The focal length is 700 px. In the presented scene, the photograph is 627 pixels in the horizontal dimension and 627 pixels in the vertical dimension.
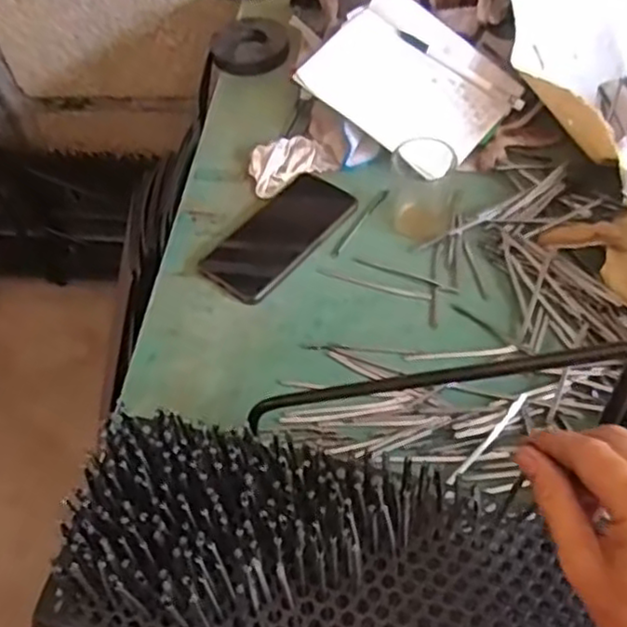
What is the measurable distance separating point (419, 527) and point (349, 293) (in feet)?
0.871

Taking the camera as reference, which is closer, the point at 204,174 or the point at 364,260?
the point at 364,260

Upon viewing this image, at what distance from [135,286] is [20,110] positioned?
797mm

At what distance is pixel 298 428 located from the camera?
567 millimetres

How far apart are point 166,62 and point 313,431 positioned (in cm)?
84.5

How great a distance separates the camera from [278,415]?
574 mm

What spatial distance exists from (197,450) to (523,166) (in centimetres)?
46.8

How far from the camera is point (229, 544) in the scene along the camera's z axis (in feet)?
1.290

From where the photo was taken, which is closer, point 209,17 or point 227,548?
point 227,548

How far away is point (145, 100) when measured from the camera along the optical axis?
1.259m

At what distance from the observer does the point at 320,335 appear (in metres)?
0.624

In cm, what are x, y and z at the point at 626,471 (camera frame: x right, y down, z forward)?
(13.8, 6.9, 31.3)

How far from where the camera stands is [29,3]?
3.705ft

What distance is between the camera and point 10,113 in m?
1.308

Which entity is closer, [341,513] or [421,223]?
[341,513]

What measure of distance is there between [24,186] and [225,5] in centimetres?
48.1

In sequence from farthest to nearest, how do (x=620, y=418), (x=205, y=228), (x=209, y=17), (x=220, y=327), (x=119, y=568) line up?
1. (x=209, y=17)
2. (x=205, y=228)
3. (x=220, y=327)
4. (x=119, y=568)
5. (x=620, y=418)

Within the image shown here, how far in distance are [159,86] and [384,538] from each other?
1.015 meters

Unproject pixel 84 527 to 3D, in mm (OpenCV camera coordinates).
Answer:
(-132, 123, 404)

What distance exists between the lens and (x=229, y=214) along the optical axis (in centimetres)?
71.8

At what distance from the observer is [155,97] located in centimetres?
125.8

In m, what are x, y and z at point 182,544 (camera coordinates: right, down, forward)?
(-0.073, 0.129, 0.392)

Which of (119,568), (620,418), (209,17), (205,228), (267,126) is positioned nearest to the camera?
(620,418)
